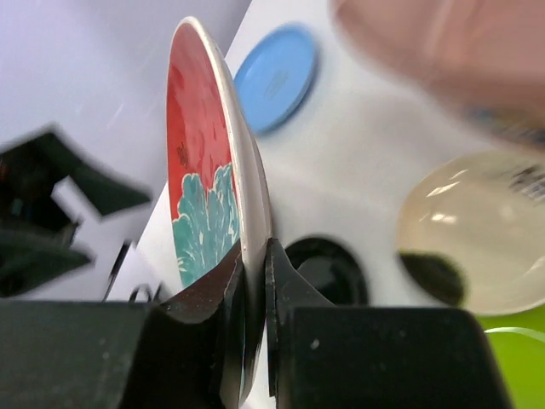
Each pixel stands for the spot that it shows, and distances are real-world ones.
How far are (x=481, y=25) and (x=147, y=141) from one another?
64.4 cm

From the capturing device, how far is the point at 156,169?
0.784 m

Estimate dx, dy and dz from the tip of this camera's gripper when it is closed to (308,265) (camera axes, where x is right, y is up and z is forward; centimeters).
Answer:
(5.2, -5.4, 27.2)

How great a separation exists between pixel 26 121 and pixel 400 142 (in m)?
0.647

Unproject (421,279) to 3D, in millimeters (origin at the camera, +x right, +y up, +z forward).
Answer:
(143, -67, 317)

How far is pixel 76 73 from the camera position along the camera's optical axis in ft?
2.056

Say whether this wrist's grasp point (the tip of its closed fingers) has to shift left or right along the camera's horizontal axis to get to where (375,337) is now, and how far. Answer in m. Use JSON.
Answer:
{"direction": "right", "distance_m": 0.016}

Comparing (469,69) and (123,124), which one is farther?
(123,124)

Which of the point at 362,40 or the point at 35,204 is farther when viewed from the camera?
the point at 35,204

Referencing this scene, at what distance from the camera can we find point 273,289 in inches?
3.57

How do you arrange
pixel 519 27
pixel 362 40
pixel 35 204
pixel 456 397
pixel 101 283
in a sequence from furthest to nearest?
pixel 101 283 → pixel 519 27 → pixel 35 204 → pixel 362 40 → pixel 456 397

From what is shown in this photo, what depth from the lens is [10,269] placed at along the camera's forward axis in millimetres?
249

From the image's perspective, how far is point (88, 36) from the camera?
2.027 ft

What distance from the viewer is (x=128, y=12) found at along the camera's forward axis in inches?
25.24

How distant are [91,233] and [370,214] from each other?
639 millimetres

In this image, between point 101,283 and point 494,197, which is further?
point 101,283

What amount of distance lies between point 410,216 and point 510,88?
15.1 centimetres

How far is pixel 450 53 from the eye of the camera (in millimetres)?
377

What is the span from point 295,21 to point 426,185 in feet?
1.392

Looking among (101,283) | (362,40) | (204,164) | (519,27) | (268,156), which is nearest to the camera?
(204,164)

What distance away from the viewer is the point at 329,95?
1.612ft

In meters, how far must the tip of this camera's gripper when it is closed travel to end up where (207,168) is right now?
0.100

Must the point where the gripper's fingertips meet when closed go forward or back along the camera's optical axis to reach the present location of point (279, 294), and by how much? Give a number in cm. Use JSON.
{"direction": "back", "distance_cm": 6.4}

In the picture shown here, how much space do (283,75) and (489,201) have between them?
396mm

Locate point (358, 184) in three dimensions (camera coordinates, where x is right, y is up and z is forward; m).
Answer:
(0.105, 0.031, 0.412)

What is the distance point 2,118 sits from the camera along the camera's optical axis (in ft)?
1.920

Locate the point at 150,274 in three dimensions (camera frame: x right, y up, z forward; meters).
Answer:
(-0.257, -0.137, 0.698)
